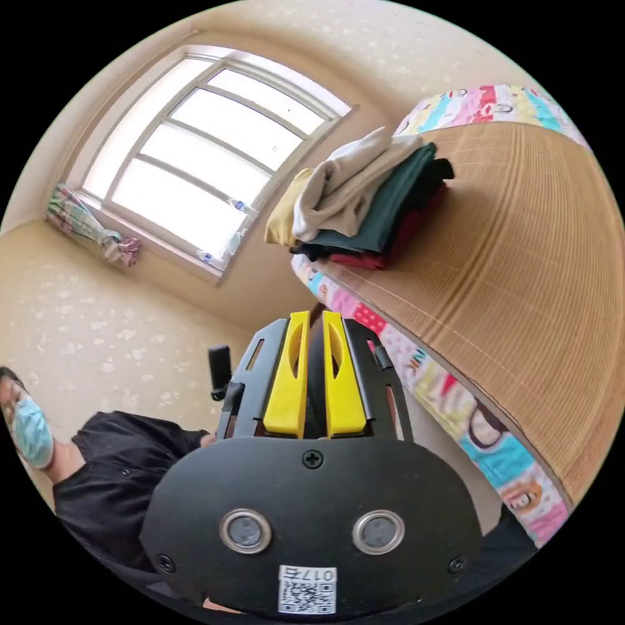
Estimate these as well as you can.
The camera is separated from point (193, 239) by one hundred twenty-six centimetres.
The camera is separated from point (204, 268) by one hundred twenty-nine centimetres.
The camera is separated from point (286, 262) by one hundred forty-nine centimetres.
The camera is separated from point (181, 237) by one hundred twenty-one centimetres.
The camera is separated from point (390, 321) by thirty-five centimetres.
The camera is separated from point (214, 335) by one hundred twenty-eight centimetres.
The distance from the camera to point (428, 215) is thirty-four centimetres.
